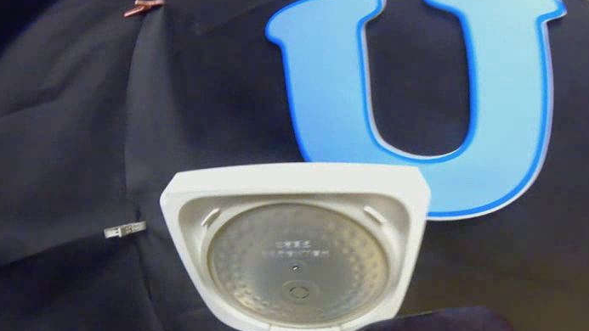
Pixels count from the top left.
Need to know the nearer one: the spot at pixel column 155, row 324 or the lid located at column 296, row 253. Comparing the spot at pixel column 155, row 324 and the lid located at column 296, row 253, the smaller distance from the camera belongs to the lid located at column 296, row 253.
